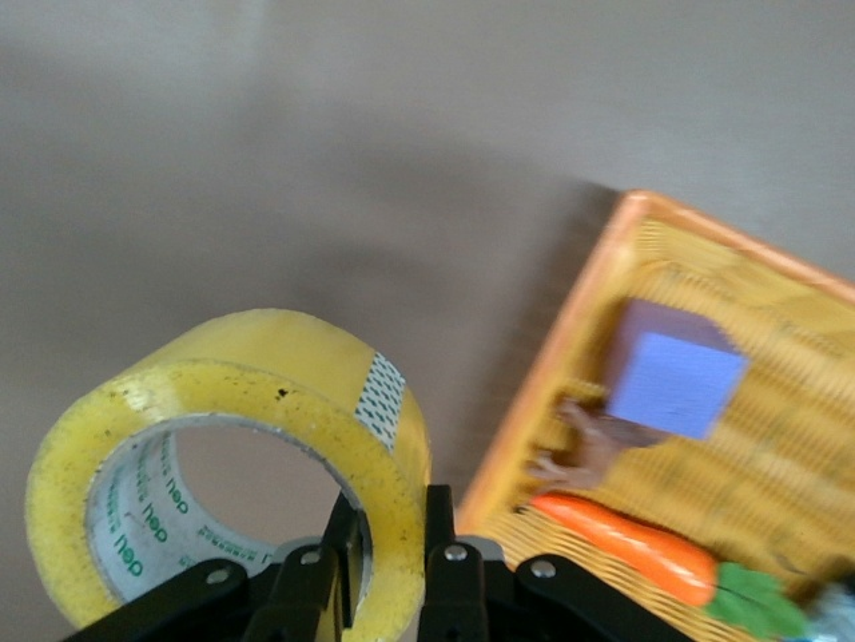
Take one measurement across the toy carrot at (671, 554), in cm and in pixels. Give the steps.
Actual span: about 3.9 cm
Endpoints: (659, 584), (680, 536)
Apparent span = sqrt((680 - 659)^2 + (584 - 536)^2) = 52 px
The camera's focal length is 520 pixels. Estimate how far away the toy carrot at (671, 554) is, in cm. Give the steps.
Depth = focal length * actual span / apparent span = 520 * 3.9 / 52 = 39.0 cm
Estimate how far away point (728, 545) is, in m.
0.40
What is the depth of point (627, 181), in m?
0.35
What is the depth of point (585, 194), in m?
0.35
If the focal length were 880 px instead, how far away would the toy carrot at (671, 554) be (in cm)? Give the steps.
Depth = focal length * actual span / apparent span = 880 * 3.9 / 52 = 66.0 cm
